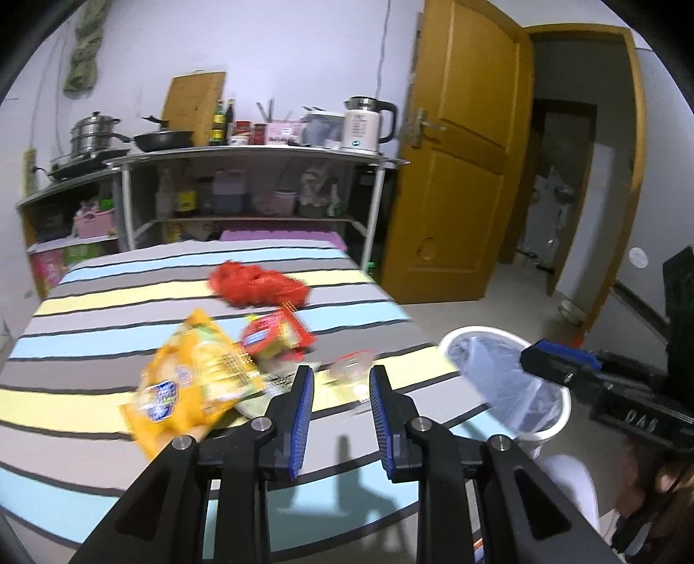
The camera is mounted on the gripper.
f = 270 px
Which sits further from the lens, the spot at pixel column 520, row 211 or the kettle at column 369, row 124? The spot at pixel column 520, row 211
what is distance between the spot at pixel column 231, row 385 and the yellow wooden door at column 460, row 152 1335 mm
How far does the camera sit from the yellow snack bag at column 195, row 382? 172 mm
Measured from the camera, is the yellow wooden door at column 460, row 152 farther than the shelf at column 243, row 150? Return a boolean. True
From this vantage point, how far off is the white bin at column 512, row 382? 420 mm
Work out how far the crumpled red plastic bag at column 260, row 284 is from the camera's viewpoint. 311 mm
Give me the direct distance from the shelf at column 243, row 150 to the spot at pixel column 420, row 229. 863 mm
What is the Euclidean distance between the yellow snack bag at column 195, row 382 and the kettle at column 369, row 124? 990 mm
